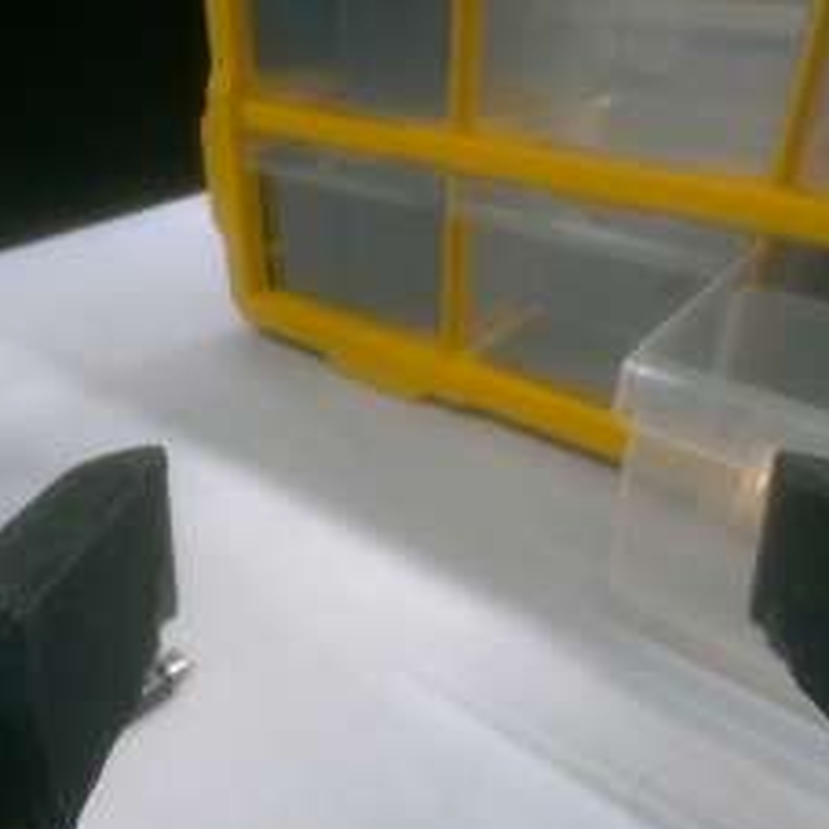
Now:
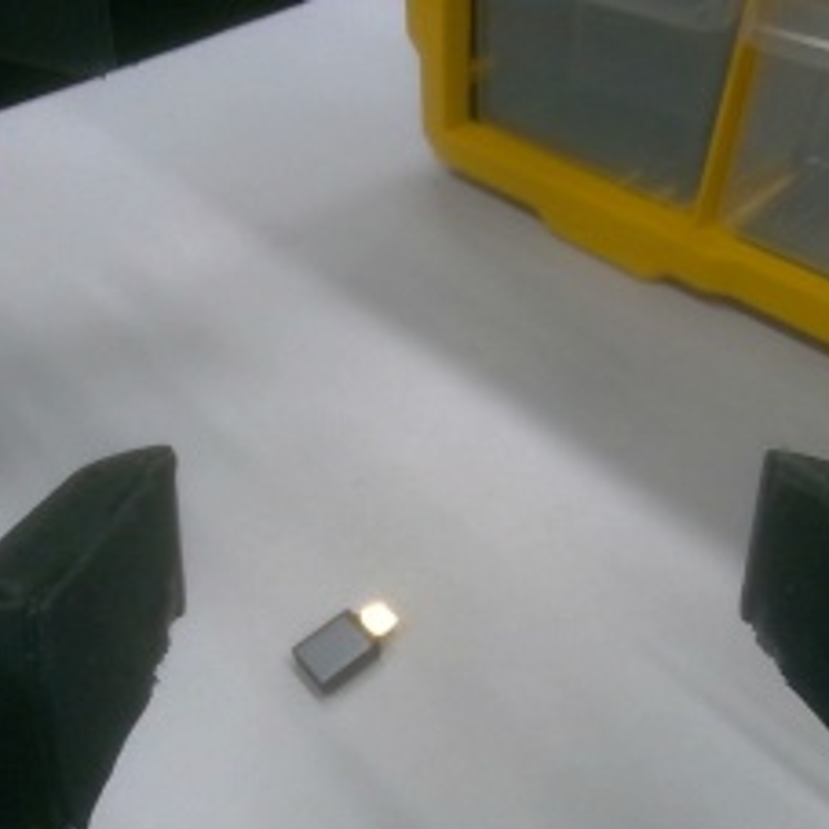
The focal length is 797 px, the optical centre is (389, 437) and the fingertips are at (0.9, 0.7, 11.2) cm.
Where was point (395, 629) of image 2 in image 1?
[186, 669]
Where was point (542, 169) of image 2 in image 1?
[329, 322]
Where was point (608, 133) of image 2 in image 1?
[375, 291]
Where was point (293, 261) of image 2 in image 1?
[117, 401]
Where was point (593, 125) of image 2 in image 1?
[364, 286]
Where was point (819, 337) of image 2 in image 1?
[549, 433]
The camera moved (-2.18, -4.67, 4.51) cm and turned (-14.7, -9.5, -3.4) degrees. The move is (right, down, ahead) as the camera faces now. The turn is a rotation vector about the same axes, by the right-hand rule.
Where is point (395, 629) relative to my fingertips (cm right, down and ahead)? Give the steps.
In image 1: (186, 669)
Lens distortion: small
Corrected for the turn = (186, 669) rotated by (14.7, 9.5, 3.4) degrees = (321, 447)
Parallax in y = 447 - 629 = -182 px
Pixels from centre = 447 - 437 = 10 px
Depth = (focal length · move down - pixels from centre · move ahead) / parallax = (797 · (-4.67) - 10 · 4.51) / (-182) = (-3721.99 - 45.1) / (-182) = -3767.09 / (-182) = 20.7 cm
Right of the camera = (x - centre x) · depth / focal length = (395 - 389) · 20.7 / 797 = 0.2 cm
Down from the camera = (y - centre y) · depth / focal length = (629 - 437) · 20.7 / 797 = 5.0 cm
Offset = (right, down, depth) - fingertips = (0.2, 5.0, 20.7) - (0.9, 0.7, 11.2) = (-0.7, 4.3, 9.5) cm
Between the fingers? no
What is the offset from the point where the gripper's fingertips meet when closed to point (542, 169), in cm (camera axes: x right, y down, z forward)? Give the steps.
In image 1: (329, 322)
Lens distortion: small
Corrected for the turn = (329, 322) rotated by (14.7, 9.5, 3.4) degrees = (477, 100)
Parallax in y = 100 - 169 = -69 px
Pixels from centre = 100 - 437 = -337 px
Depth = (focal length · move down - pixels from centre · move ahead) / parallax = (797 · (-4.67) - (-337) · 4.51) / (-69) = (-3721.99 - (-1519.87)) / (-69) = -2202.12 / (-69) = 31.9 cm
Right of the camera = (x - centre x) · depth / focal length = (542 - 389) · 31.9 / 797 = 6.1 cm
Down from the camera = (y - centre y) · depth / focal length = (169 - 437) · 31.9 / 797 = -10.7 cm
Offset = (right, down, depth) - fingertips = (6.1, -10.7, 31.9) - (0.9, 0.7, 11.2) = (5.2, -11.4, 20.7) cm
Between the fingers? no
